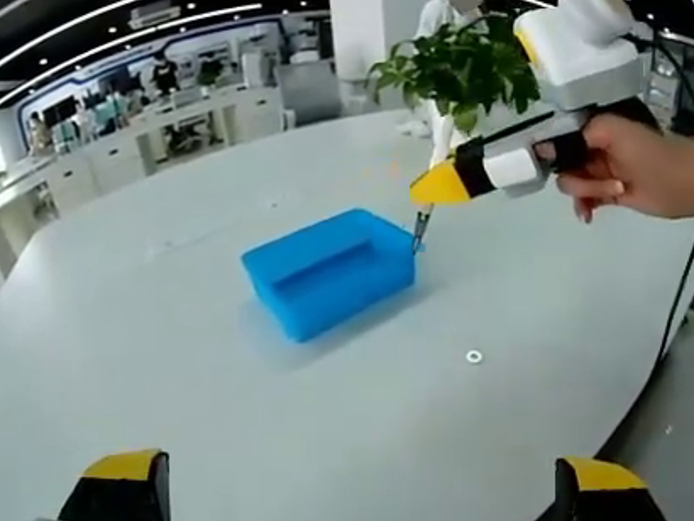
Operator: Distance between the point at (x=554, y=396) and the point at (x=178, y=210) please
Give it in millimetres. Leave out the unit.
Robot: 724
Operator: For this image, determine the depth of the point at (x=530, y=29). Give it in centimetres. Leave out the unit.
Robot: 15.7
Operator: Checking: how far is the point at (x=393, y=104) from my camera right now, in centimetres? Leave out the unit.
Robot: 233.7
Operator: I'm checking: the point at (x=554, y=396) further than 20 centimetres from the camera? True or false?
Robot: True
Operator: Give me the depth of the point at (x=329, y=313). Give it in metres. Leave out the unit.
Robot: 0.350
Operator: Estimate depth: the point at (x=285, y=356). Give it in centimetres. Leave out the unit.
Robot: 33.8
